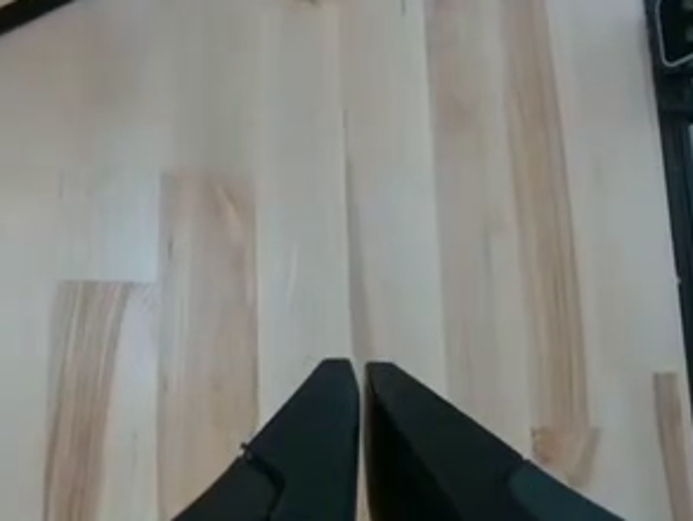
Which is the closer of the two, the spot at pixel (533,22) or the spot at pixel (270,434)?
the spot at pixel (270,434)

Which is the closer of the two, the spot at pixel (76,169) or the spot at pixel (580,39)?
the spot at pixel (76,169)

Which is the closer of the two, the spot at pixel (601,458) or the spot at pixel (5,93)?
the spot at pixel (5,93)

How far is the spot at pixel (178,408) from me, looking through this camera (inches)?
12.8 inches

